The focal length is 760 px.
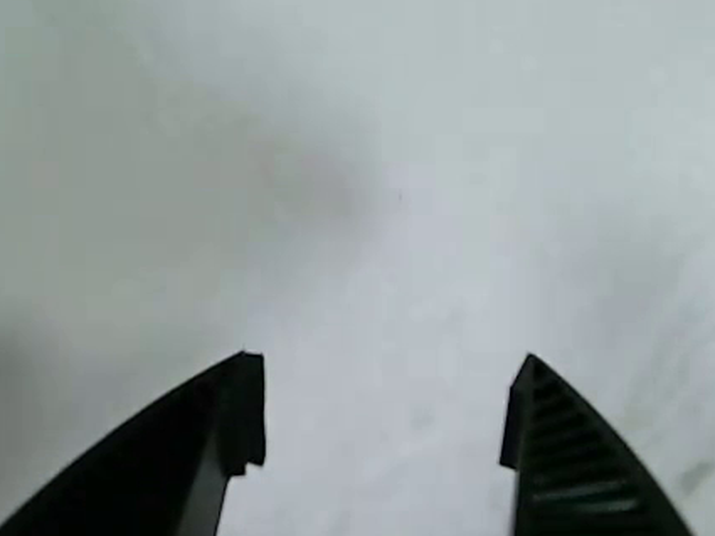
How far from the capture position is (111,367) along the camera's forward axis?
168 millimetres

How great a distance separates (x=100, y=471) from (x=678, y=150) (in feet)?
0.524

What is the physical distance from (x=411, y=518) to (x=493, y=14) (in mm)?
125

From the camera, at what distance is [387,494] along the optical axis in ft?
0.561

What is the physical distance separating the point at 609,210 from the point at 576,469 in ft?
0.332

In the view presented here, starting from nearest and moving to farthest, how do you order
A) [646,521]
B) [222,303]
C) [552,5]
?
[646,521] < [222,303] < [552,5]

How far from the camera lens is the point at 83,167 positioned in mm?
175

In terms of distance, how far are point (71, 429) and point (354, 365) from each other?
0.212 ft

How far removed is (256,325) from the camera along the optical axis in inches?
6.84

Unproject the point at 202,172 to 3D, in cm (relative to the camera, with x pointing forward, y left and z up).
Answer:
(17.9, 3.7, 2.3)

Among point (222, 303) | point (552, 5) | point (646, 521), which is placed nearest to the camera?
point (646, 521)

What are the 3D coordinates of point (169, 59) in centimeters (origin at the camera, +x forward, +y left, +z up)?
(18.3, 4.6, 5.1)

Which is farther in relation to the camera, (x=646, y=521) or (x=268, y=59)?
(x=268, y=59)

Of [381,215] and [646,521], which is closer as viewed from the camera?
[646,521]

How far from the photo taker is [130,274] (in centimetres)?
17.2

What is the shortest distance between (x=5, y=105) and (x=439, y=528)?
0.140 m

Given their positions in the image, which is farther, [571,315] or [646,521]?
[571,315]

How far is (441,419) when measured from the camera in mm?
175

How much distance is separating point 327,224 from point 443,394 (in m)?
0.048

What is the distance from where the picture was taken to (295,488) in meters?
0.168

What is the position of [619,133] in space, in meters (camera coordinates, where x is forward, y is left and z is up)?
(0.195, -0.065, 0.033)

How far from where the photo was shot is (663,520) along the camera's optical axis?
93 mm

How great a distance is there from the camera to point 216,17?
0.611 feet
